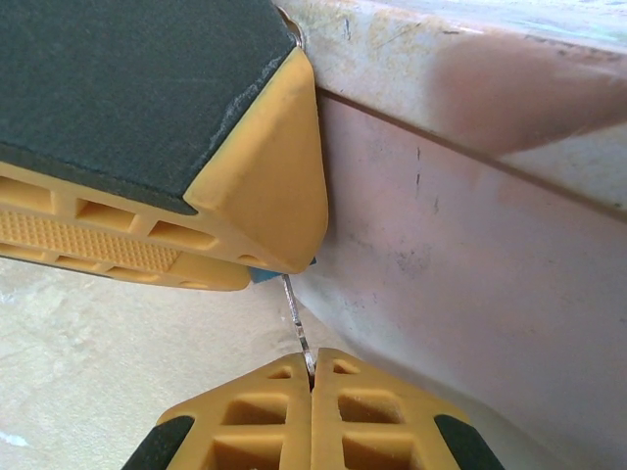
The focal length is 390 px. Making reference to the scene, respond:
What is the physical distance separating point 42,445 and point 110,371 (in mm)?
35

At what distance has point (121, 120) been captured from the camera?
0.165ft

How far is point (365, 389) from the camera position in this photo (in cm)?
7.3

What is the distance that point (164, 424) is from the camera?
0.062 meters

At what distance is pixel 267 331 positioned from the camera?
0.600 feet

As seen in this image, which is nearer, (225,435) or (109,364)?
(225,435)

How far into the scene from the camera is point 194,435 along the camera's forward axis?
2.33 inches

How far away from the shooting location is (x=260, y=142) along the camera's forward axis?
6.1 centimetres

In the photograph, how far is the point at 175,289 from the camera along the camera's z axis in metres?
0.195

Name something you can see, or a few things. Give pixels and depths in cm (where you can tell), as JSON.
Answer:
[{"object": "blue padlock", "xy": [263, 277]}, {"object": "thin silvery key", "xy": [298, 328]}, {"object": "pink illustrated tin", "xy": [470, 273], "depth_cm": 6.1}]

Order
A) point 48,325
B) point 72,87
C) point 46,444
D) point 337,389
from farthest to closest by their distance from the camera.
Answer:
point 48,325, point 46,444, point 337,389, point 72,87

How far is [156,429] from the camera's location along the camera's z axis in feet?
0.200

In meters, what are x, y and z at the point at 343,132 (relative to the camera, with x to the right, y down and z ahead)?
(0.006, -0.019, 0.075)

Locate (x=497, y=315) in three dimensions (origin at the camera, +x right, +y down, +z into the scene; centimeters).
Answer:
(2.9, 1.3, 6.1)

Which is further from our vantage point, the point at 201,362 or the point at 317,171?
the point at 201,362

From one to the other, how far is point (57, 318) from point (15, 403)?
38mm

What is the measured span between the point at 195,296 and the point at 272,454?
14.2 centimetres

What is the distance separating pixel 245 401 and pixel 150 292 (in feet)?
0.457
